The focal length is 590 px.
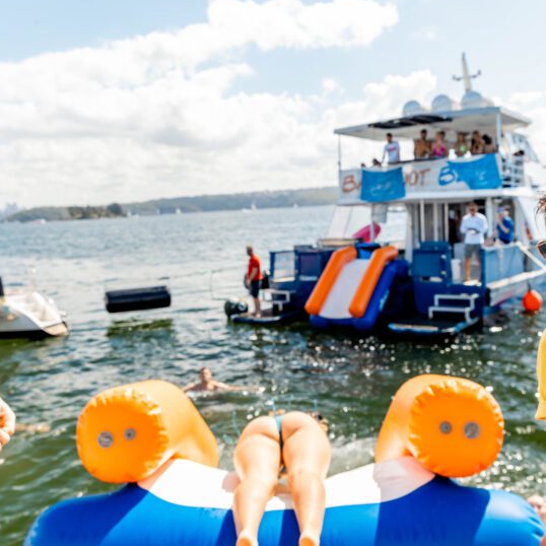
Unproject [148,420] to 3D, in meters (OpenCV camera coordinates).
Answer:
(-0.84, 1.00, 4.00)

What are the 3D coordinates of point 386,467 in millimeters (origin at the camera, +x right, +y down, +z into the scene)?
(771, 1324, 3966)

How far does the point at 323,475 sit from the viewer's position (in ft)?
12.9

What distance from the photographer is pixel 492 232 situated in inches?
626

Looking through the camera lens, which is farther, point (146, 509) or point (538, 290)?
point (538, 290)

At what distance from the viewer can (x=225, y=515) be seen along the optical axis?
3608 mm

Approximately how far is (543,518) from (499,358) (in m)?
7.18

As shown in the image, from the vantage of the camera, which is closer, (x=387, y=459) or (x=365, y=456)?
(x=387, y=459)

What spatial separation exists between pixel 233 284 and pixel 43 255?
42.7m

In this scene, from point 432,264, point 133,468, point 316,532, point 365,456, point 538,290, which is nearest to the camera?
point 316,532

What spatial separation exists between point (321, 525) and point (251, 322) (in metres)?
12.1

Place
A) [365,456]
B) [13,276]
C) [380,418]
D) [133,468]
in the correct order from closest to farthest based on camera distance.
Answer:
[133,468] < [365,456] < [380,418] < [13,276]

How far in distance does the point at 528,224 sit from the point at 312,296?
24.9 feet

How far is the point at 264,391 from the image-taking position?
33.3ft

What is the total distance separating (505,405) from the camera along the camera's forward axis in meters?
8.77

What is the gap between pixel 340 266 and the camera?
14747 mm

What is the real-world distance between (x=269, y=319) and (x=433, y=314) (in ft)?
13.6

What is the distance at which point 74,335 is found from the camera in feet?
53.4

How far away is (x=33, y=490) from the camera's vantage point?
6.87 metres

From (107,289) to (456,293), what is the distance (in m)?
11.3

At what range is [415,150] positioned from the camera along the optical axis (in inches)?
664

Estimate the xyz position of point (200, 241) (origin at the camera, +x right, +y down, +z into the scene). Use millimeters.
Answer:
(-9330, -4114, 75735)

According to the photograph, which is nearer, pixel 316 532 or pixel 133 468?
pixel 316 532
